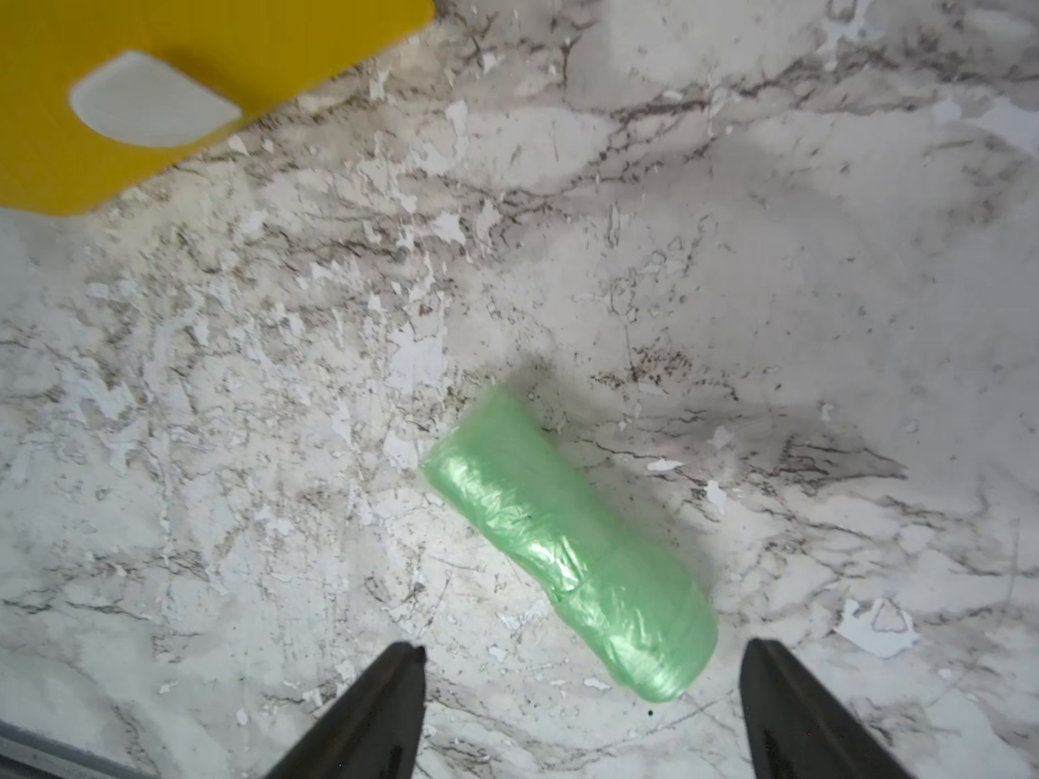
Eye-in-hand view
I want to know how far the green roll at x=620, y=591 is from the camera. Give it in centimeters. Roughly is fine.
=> 14
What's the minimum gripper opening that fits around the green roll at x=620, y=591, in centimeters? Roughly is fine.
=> 3
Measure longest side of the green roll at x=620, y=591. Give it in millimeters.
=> 104
